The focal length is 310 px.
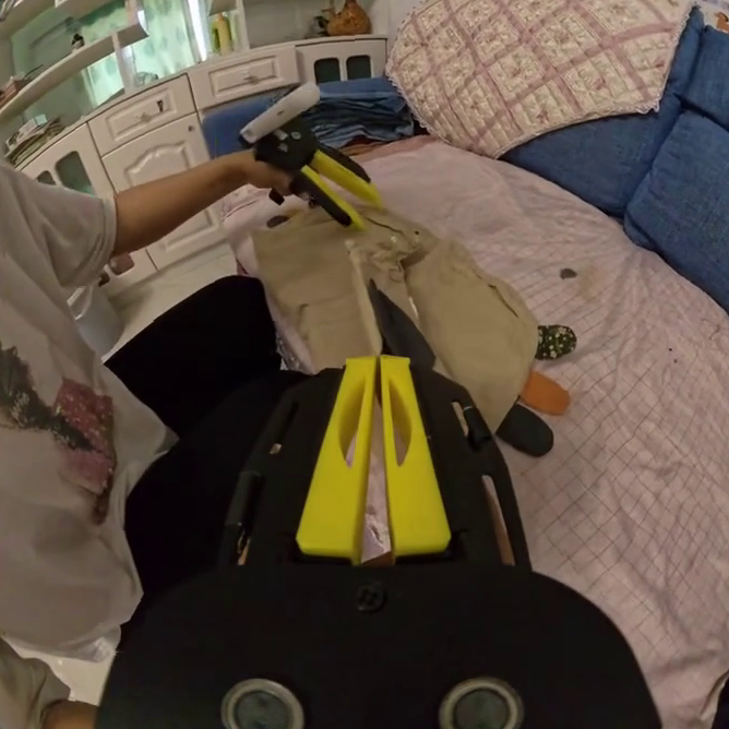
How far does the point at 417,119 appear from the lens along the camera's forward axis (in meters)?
0.93

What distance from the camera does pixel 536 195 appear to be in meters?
0.63

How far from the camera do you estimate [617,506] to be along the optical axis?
0.24 metres

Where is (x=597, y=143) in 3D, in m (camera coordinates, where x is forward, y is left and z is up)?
(0.486, -0.546, 0.540)

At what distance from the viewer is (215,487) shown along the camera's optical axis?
34.5 cm

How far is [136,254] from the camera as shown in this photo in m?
1.57

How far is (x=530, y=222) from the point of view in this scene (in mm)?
567

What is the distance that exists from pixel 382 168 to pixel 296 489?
3.176 feet

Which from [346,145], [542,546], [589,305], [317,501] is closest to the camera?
[317,501]

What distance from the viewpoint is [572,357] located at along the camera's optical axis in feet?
1.20

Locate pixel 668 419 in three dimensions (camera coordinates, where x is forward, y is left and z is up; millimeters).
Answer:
(283, -411, -76)

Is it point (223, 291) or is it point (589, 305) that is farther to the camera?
point (223, 291)

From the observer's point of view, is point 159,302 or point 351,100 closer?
point 351,100

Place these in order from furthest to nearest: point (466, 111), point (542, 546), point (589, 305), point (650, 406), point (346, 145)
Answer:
1. point (346, 145)
2. point (466, 111)
3. point (589, 305)
4. point (650, 406)
5. point (542, 546)

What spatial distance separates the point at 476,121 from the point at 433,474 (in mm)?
1078

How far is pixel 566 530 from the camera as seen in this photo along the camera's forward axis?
9.81 inches

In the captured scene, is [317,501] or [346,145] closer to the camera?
[317,501]

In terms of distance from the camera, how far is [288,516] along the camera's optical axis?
65mm

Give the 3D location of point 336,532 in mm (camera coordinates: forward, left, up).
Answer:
(62, 7, -37)

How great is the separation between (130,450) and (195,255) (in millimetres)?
1794

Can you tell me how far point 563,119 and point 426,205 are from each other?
1.447 feet

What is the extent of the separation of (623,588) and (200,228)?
2.25 m

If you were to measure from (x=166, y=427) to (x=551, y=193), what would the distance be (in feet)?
3.37
